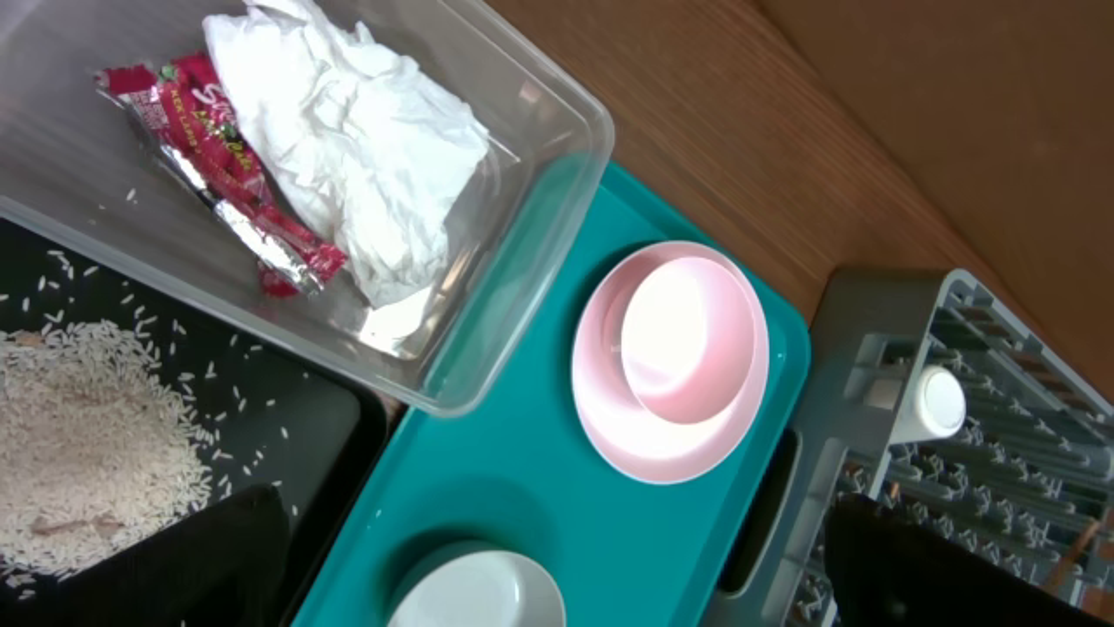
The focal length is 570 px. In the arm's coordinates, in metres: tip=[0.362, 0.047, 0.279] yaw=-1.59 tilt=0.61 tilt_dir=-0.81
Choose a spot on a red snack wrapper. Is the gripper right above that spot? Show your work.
Red snack wrapper: at (176, 98)
Spot straight below the gripper: (365, 363)
Gap right in the image ~ -0.084 m
Gap up in the image ~ 0.130 m
Image right, in the arm's axes = (cos(yaw), sin(yaw)) = (cos(-1.59), sin(-1.59)) = (-0.019, -1.000)
Image up, in the arm's axes = (-sin(yaw), cos(yaw)) = (1.000, -0.019)
Move = gap right * image right + gap up * image up = -0.084 * (-0.019, -1.000) + 0.130 * (1.000, -0.019) = (0.132, 0.082) m
Target = tip + move = (0.362, 0.047) + (0.132, 0.082) = (0.494, 0.129) m
Length of the move = sqrt(0.132**2 + 0.082**2) = 0.155 m
Lined up (within 0.02 m)? 0.155 >= 0.02, so no
